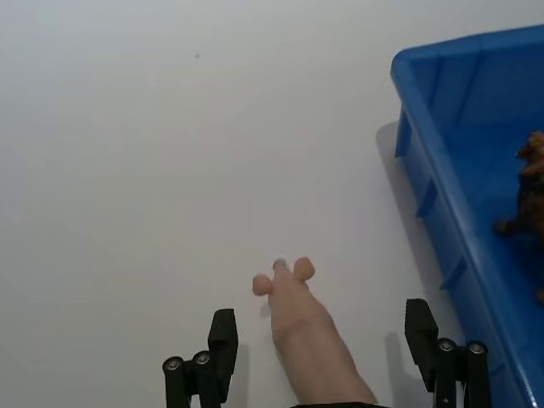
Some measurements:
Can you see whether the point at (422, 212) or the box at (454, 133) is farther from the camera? the box at (454, 133)
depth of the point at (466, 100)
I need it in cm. roughly 23.6 cm
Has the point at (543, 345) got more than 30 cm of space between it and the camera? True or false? false
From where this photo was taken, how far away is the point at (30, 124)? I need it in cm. roughly 29.9 cm
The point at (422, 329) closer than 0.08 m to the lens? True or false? false
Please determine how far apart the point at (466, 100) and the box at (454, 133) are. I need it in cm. roughly 2.6 cm
